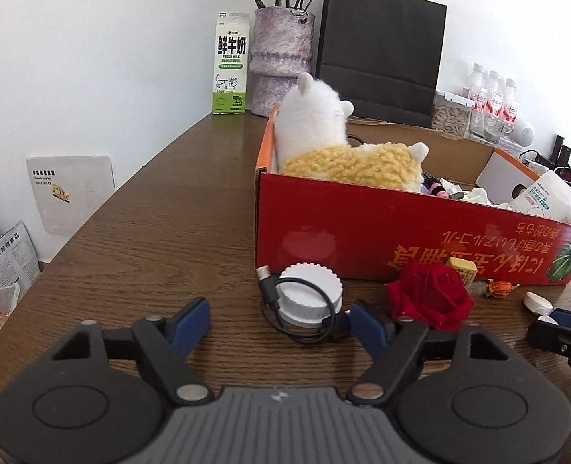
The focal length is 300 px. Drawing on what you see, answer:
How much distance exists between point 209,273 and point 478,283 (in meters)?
0.21

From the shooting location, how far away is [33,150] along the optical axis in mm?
750

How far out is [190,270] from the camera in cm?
19.6

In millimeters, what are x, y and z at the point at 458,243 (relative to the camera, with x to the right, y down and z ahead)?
(115, 8, 176)

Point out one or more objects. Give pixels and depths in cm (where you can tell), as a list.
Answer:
- red cardboard box [364,223]: 17.0 cm
- plush alpaca [324,139]: 20.1 cm
- milk carton [229,63]: 55.0 cm
- white ridged lid [310,296]: 16.1 cm
- black USB cable [272,304]

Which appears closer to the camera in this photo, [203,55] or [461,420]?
[461,420]

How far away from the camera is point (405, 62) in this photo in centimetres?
51.5

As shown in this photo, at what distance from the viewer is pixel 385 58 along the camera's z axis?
1.697 feet

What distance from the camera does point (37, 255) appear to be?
1.02 metres

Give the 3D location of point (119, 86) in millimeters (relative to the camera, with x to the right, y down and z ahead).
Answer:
(-452, -399, 657)

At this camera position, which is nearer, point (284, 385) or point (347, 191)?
point (284, 385)

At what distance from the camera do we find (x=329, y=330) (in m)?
0.15

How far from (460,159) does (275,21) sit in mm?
423

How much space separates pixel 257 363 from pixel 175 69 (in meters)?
0.74

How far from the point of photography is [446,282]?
5.95 inches

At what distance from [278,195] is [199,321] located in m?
0.08

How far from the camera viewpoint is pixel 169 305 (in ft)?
0.55

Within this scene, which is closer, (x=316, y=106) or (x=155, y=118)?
(x=316, y=106)
